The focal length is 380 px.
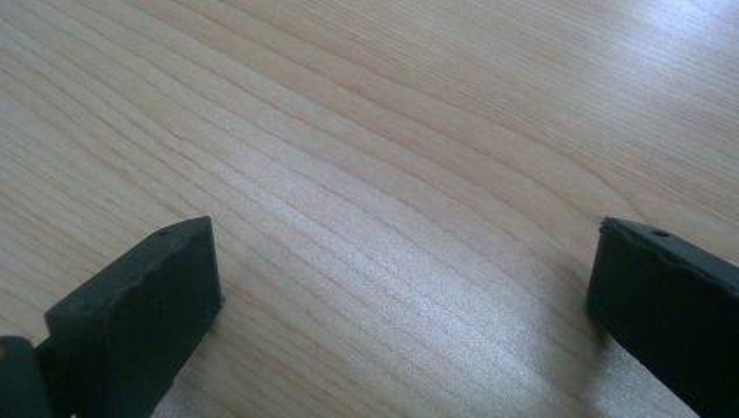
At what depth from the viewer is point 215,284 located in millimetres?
83

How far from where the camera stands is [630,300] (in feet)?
0.239

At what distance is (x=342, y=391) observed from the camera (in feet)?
0.290

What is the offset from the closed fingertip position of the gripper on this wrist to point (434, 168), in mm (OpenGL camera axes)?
(11, 19, -2)

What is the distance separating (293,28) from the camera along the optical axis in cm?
14.2

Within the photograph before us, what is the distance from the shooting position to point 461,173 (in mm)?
114

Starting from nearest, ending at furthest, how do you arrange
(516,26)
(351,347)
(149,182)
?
(351,347), (149,182), (516,26)

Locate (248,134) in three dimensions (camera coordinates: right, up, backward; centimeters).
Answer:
(-3.8, 2.3, -12.0)

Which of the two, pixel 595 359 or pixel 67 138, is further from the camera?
pixel 67 138

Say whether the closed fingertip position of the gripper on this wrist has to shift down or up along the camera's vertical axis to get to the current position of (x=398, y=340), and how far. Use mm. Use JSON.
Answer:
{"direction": "down", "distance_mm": 26}

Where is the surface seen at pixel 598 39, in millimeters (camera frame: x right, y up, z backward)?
(85, 63, -139)

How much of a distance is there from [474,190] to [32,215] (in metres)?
0.128

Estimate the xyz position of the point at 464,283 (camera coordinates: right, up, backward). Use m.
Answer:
(0.025, -0.020, -0.099)

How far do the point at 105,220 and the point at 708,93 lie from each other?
7.69 inches

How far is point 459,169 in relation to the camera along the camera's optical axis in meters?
0.114

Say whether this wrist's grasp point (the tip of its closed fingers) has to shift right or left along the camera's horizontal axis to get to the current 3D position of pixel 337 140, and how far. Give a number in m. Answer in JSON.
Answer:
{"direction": "left", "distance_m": 0.019}

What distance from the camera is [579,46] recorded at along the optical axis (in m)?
0.137

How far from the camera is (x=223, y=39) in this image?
0.457 ft

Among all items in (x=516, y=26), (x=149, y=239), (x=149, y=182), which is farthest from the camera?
(x=516, y=26)

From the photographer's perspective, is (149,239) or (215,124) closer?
(149,239)

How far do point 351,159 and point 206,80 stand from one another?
6.0 cm

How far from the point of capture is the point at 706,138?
119 millimetres

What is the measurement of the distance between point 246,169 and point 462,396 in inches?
3.35

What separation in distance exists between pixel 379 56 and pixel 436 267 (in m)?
0.079

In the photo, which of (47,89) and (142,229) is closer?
(142,229)

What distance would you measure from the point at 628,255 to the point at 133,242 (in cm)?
11.9

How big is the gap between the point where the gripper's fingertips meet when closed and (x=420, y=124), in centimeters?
3.6
